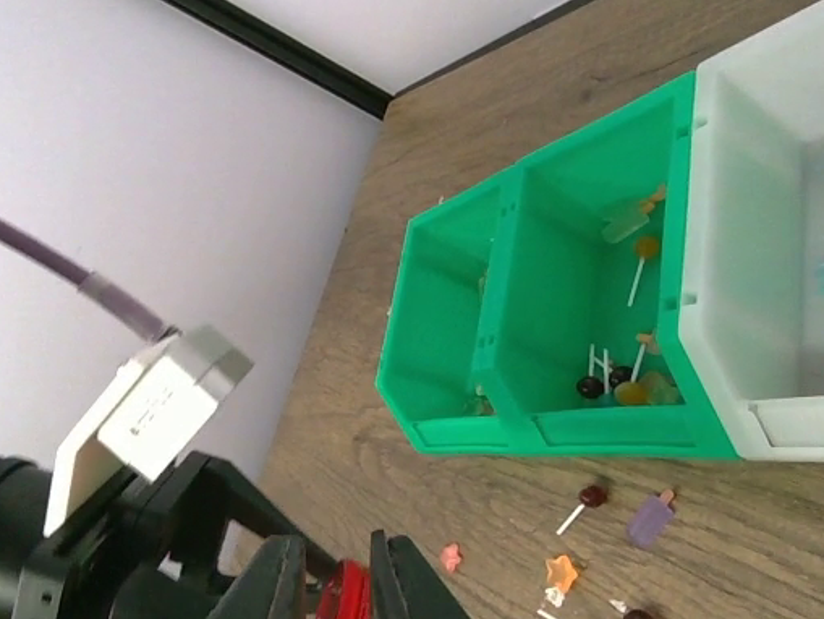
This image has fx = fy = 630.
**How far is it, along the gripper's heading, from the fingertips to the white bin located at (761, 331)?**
18.4 cm.

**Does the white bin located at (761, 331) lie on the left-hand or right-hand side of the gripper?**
Right.

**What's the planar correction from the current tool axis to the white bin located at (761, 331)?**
18.9 cm right; 4.1 cm down.

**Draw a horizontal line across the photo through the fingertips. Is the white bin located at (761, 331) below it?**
No.

